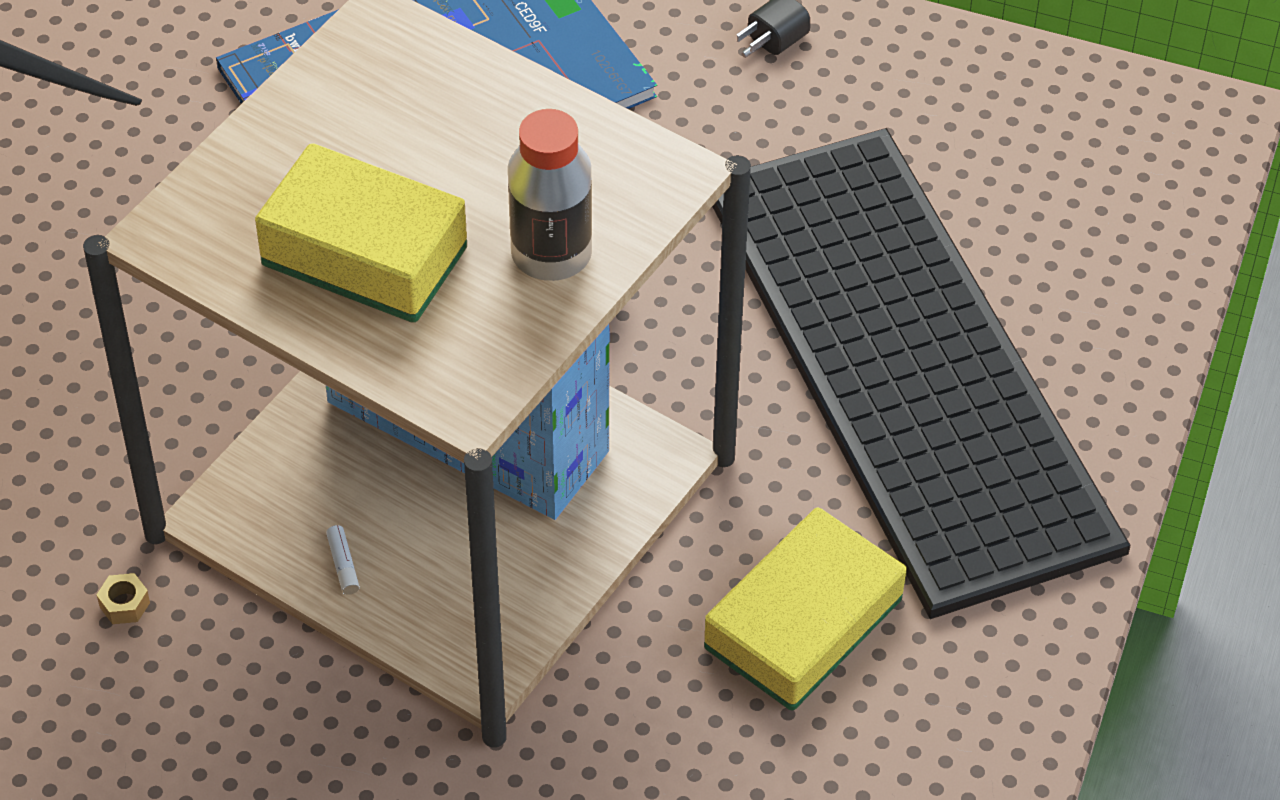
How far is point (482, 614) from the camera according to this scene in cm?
163.6

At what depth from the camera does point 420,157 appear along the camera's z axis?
1.658 m

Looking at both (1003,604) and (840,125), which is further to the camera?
(840,125)

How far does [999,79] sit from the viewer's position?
6.771ft

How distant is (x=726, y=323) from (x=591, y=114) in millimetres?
156

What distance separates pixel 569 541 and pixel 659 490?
0.065 metres

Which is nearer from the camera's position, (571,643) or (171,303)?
(571,643)

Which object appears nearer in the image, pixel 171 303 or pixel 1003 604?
pixel 1003 604

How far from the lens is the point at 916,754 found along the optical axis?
1744 mm

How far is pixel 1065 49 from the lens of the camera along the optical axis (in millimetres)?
2081

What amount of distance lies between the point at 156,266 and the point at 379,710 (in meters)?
0.308

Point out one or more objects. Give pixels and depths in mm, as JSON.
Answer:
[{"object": "keyboard", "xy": [919, 378], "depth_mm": 1887}, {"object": "bottle", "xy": [550, 197], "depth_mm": 1555}]

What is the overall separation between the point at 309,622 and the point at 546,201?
14.16 inches

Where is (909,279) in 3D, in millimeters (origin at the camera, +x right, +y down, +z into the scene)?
(170, -76, 1935)

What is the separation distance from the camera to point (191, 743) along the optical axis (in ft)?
5.724

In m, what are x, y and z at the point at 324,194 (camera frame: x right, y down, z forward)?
(-0.164, -0.107, 1.591)

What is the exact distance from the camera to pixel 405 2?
172.9 cm

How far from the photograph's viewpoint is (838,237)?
1.956 m
